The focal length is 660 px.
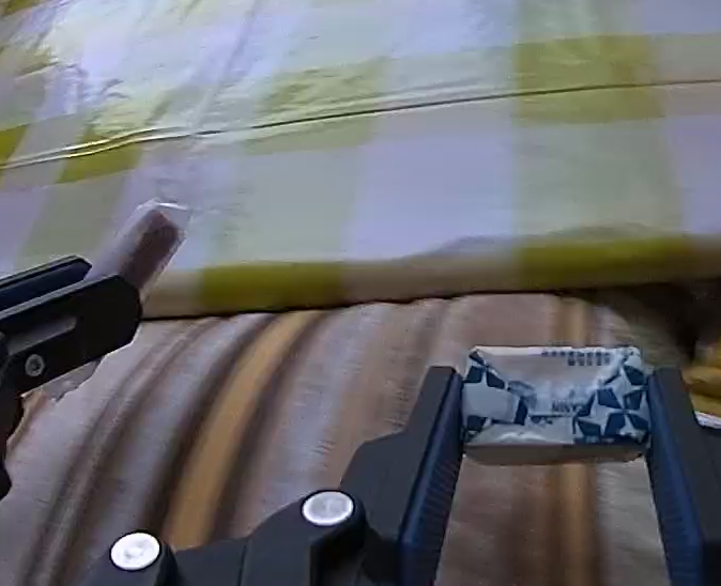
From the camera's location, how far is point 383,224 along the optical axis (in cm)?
22.2

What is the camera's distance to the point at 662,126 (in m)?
0.210

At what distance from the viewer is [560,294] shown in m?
0.198

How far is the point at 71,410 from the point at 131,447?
0.112 ft

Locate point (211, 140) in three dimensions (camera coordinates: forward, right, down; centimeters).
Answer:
(27.8, -6.7, -6.3)

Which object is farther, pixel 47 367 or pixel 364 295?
pixel 364 295

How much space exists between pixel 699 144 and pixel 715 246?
0.043m

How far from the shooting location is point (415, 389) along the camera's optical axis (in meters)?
0.163

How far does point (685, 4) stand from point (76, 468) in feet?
0.958

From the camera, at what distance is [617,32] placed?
0.805ft

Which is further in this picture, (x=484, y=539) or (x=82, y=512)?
(x=82, y=512)

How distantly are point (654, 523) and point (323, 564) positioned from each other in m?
0.095

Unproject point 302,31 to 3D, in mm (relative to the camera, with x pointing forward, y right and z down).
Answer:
(312, -34, -127)

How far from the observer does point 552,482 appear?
141mm

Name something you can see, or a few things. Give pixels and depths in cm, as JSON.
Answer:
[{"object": "blue-white snack pack", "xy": [554, 402], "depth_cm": 11.1}]

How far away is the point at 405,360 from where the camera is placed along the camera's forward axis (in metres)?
0.173

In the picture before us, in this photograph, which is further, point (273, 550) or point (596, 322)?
point (596, 322)

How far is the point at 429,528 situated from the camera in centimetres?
9.1
